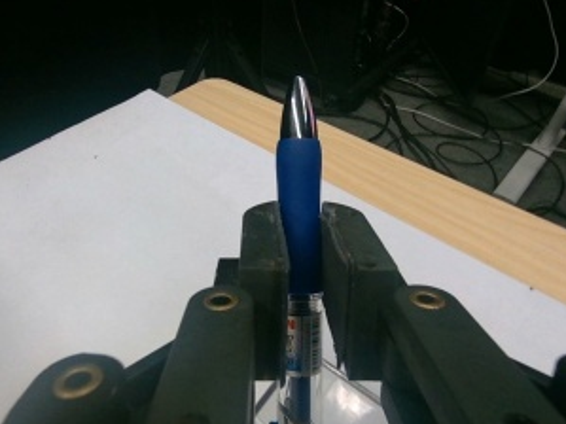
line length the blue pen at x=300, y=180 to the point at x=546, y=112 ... 1.896 metres
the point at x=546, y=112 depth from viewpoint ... 1.648 metres
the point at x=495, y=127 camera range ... 1.578 metres
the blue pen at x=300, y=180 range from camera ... 0.097 metres
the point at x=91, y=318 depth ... 0.253 metres
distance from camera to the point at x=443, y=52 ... 1.610 metres
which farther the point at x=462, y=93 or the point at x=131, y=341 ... the point at x=462, y=93
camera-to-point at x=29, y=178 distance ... 0.344 metres
